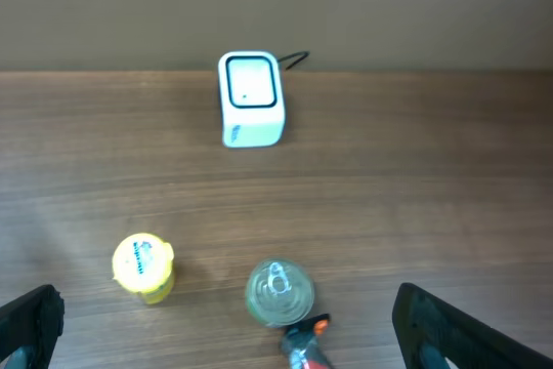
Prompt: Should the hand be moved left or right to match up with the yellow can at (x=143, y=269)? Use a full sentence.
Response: The yellow can at (x=143, y=269) is positioned to the gripper's left.

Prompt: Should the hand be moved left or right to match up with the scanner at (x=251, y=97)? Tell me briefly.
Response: The scanner at (x=251, y=97) is positioned to the gripper's right.

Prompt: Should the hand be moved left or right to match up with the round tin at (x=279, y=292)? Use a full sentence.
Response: The round tin at (x=279, y=292) is positioned to the gripper's right.

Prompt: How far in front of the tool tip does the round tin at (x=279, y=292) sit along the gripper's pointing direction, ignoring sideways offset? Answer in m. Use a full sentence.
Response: In the gripper's forward direction, the gap from the tips to the round tin at (x=279, y=292) measures 0.217 m.

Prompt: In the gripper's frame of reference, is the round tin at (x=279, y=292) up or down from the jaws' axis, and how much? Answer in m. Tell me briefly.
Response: The gripper should go 0.205 m down.

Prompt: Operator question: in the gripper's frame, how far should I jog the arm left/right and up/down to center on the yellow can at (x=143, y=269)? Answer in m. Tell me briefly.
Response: Shift 0.080 m to the left and 0.138 m down.

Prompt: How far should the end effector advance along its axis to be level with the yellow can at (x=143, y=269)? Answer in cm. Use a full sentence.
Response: Only counting the approach direction, the yellow can at (x=143, y=269) is forward of the fingertip plane by 17.8 cm.

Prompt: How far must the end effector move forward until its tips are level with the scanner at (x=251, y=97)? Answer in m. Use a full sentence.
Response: The along-axis distance from the fingertips to the scanner at (x=251, y=97) works out to 0.415 m.

